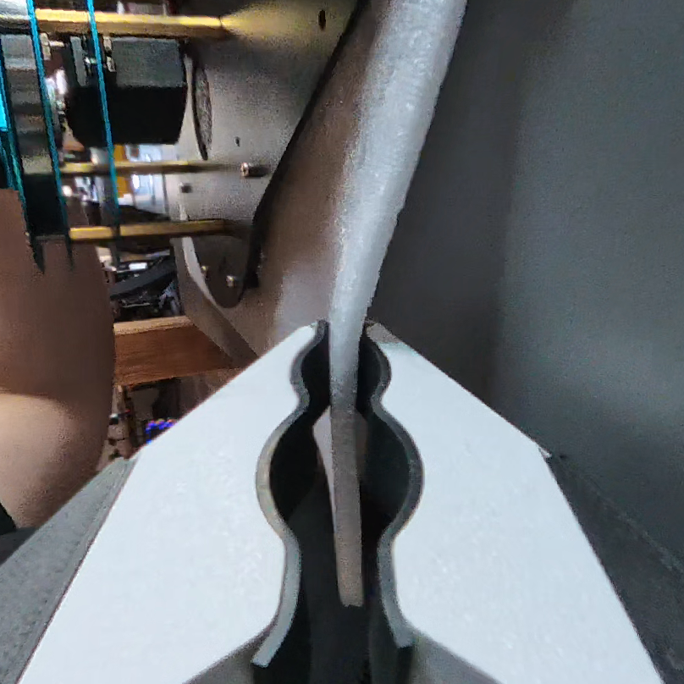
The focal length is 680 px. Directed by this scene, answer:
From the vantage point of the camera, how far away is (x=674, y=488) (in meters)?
0.09

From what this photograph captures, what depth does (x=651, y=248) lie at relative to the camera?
3.57 inches

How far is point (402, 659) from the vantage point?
6.8cm

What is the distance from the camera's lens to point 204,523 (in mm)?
84

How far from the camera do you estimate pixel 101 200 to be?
28.6 centimetres

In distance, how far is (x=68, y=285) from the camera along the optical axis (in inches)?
17.93

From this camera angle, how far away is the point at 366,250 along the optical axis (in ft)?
0.40
